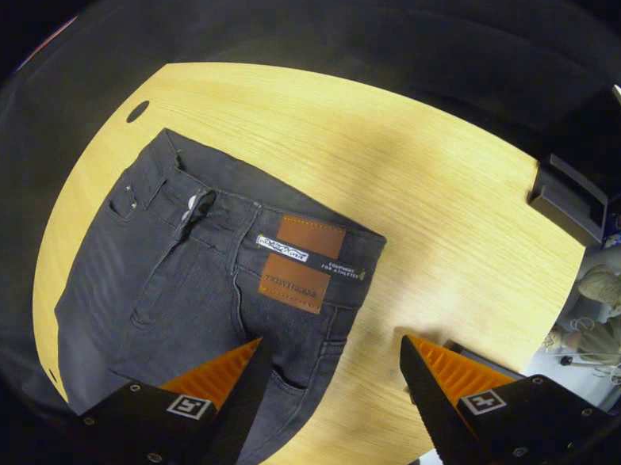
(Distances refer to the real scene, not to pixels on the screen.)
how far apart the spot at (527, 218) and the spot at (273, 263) Approximately 0.212 meters
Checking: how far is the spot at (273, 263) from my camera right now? Approximately 0.162 meters
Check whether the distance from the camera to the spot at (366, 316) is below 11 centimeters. No
